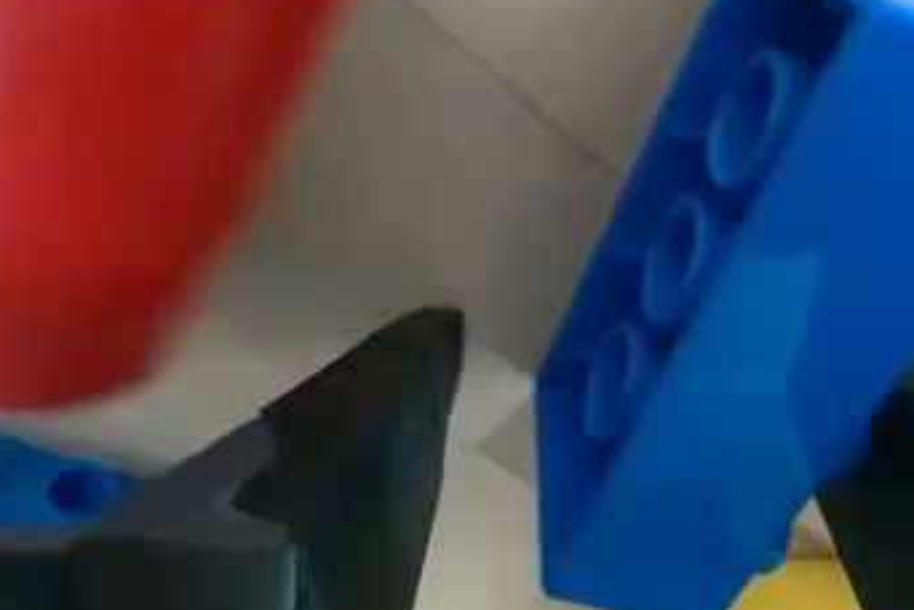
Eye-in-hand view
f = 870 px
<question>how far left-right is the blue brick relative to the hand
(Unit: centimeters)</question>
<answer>Right by 0.9 cm.</answer>
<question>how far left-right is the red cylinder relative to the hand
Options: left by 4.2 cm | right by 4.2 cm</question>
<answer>left by 4.2 cm</answer>
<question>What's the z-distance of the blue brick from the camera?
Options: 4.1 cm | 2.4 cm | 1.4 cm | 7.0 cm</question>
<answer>7.0 cm</answer>
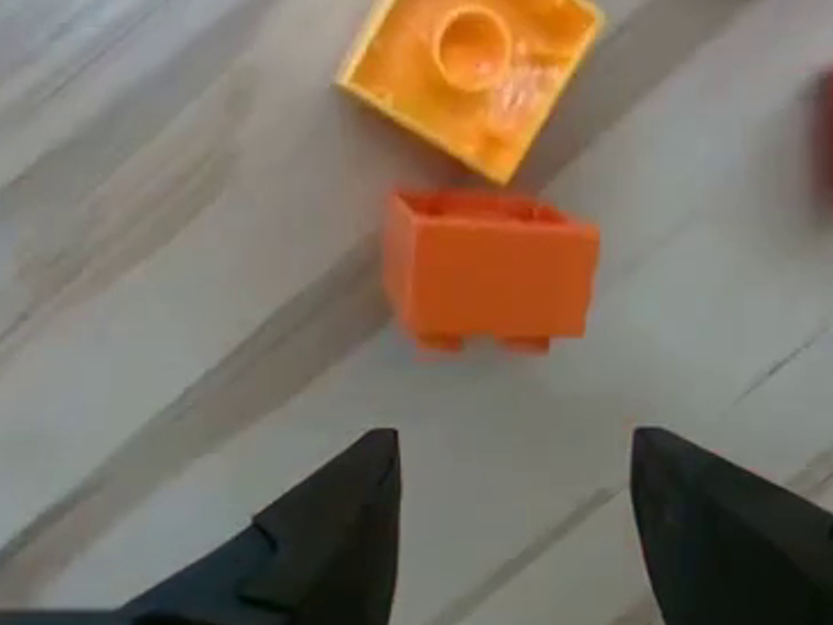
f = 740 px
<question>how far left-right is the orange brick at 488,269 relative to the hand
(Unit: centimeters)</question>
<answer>Left by 0.3 cm.</answer>
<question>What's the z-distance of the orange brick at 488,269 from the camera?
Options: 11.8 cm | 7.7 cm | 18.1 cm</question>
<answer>11.8 cm</answer>
